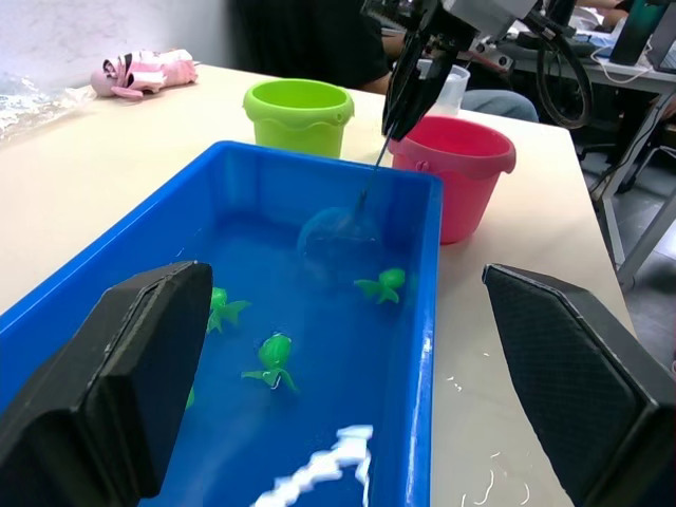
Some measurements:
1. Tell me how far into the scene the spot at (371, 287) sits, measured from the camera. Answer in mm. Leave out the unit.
304
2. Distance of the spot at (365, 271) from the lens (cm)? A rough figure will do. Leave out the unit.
32
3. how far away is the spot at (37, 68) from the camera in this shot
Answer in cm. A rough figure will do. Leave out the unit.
64
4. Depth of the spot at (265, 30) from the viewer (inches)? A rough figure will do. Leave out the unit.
36
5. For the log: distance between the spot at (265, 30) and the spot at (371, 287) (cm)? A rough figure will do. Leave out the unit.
83
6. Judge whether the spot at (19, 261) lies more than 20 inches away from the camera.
No.
